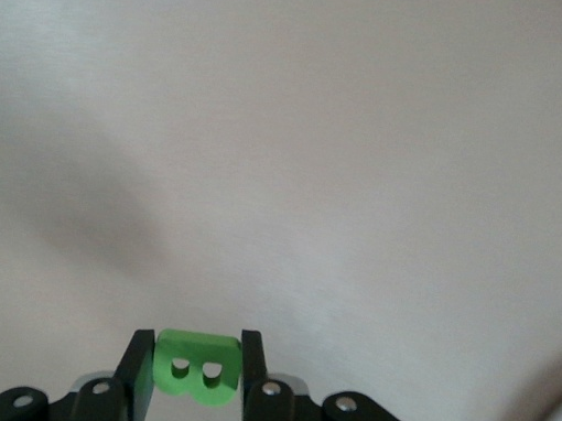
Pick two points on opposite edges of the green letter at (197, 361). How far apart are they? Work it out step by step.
Real size: about 2.3 cm
Edge pixels: (192, 397), (201, 333)
Size in the image = sqrt((201 - 192)^2 + (397 - 333)^2) = 65 px
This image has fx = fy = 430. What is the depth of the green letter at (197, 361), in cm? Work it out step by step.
Distance = focal length * real size / size in the image = 430 * 2.3 / 65 = 15.2 cm
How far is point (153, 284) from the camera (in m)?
0.231
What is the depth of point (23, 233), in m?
0.215
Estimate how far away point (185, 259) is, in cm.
23.3
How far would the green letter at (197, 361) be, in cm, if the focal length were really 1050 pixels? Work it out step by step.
Distance = focal length * real size / size in the image = 1050 * 2.3 / 65 = 37.2 cm
